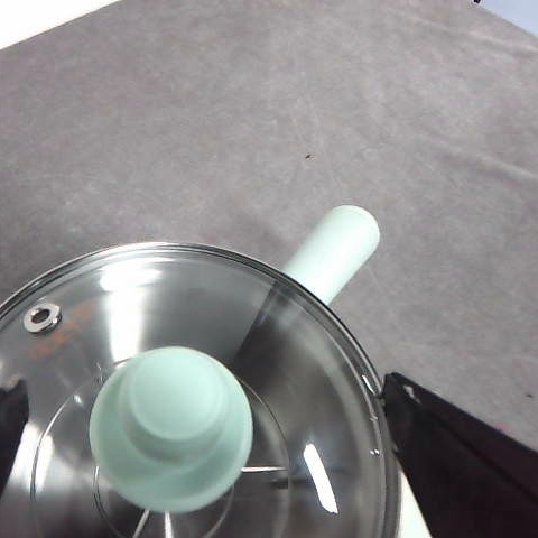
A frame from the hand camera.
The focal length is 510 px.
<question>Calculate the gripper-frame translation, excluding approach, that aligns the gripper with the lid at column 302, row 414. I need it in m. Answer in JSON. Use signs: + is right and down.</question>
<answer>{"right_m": 0.035, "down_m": 0.049}</answer>
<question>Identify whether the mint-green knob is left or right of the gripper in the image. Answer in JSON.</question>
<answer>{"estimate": "left"}</answer>
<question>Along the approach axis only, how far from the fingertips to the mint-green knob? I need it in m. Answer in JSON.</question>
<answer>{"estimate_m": 0.006}</answer>
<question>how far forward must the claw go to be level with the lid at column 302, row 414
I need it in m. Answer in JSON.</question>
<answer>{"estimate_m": 0.058}</answer>
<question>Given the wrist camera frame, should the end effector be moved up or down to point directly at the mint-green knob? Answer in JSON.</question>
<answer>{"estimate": "down"}</answer>
